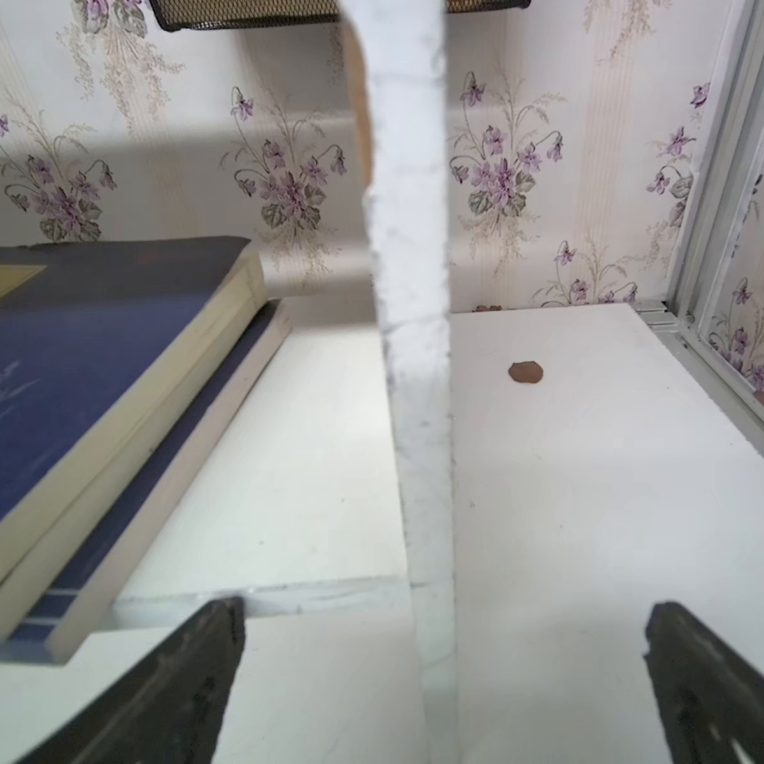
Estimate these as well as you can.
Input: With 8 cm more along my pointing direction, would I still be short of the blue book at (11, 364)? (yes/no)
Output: No.
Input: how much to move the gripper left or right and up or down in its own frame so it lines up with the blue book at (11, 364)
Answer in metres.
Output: 0.116 left and 0.039 up
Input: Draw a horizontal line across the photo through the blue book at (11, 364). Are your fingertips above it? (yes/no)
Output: No.
